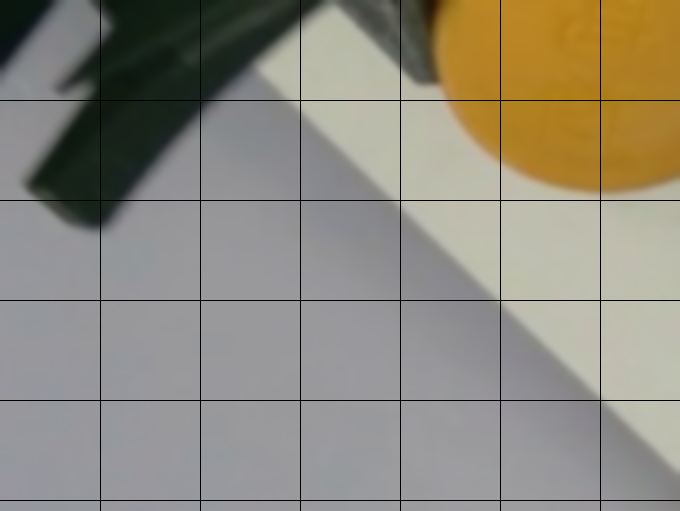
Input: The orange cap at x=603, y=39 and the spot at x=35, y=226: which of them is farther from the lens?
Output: spot at x=35, y=226
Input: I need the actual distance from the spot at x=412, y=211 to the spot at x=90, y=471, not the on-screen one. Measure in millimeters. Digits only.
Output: 290
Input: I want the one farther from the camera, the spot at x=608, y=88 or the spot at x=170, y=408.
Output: spot at x=170, y=408
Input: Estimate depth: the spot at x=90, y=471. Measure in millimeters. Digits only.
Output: 744
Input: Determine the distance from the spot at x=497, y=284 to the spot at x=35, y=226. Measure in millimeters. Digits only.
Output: 336
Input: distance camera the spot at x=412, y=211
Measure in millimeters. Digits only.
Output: 830
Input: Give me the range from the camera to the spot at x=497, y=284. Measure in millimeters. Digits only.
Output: 830
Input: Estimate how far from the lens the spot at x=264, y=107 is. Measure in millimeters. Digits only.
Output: 880
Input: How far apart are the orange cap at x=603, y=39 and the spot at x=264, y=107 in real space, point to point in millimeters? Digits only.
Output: 781
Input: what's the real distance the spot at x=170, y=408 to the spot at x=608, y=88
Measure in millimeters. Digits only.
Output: 689
